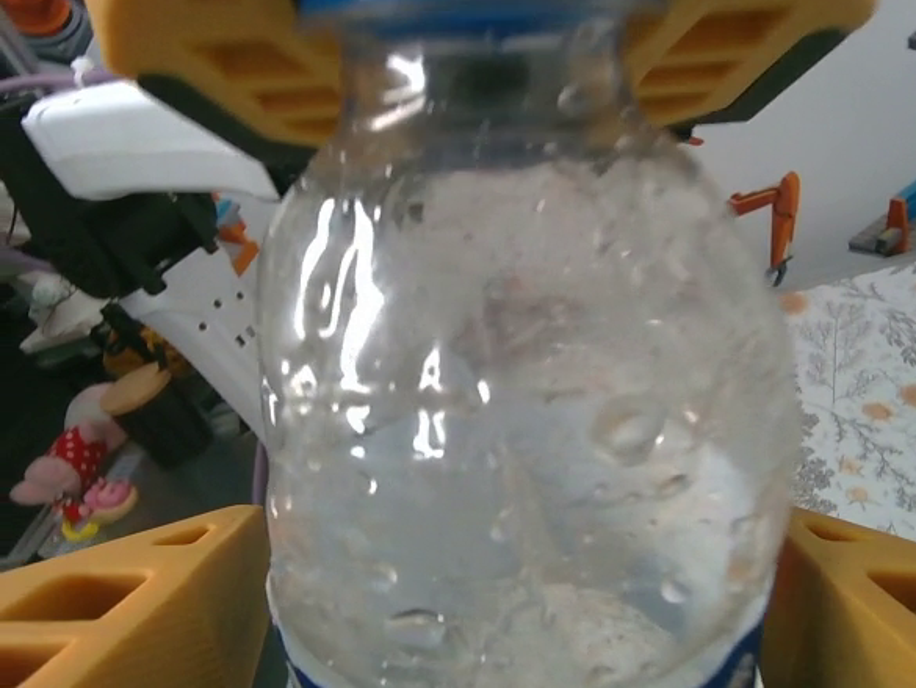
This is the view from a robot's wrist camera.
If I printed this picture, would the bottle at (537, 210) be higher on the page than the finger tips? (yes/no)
yes
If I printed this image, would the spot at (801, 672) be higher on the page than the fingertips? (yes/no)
no
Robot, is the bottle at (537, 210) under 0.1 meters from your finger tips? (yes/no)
yes
